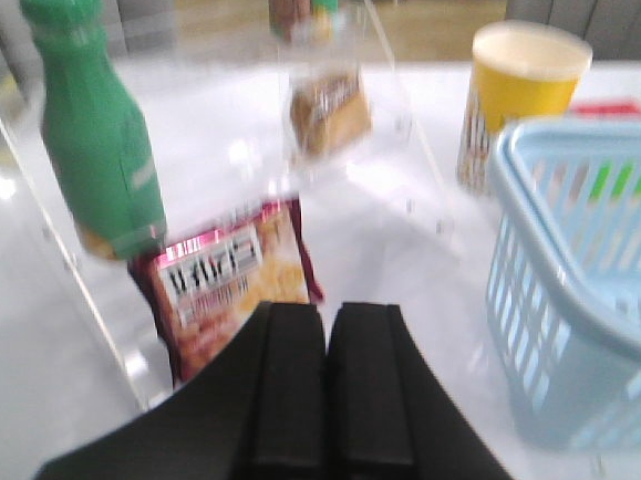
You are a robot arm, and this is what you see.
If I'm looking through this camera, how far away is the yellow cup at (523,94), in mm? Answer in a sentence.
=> From where the picture was taken, the yellow cup at (523,94) is about 535 millimetres away.
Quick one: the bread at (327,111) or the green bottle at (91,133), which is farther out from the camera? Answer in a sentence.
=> When the green bottle at (91,133) and the bread at (327,111) are compared by camera distance, the farther is the bread.
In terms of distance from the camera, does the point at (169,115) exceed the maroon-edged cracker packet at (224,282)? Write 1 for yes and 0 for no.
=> 1
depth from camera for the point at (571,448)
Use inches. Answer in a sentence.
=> Looking through the camera, the point at (571,448) is about 16.3 inches away.
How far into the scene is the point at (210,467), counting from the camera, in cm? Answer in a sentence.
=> The point at (210,467) lies at roughly 6.6 centimetres from the camera.
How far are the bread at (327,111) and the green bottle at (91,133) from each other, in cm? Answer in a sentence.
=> Measured point to point, the bread at (327,111) and the green bottle at (91,133) are 21.1 centimetres apart.
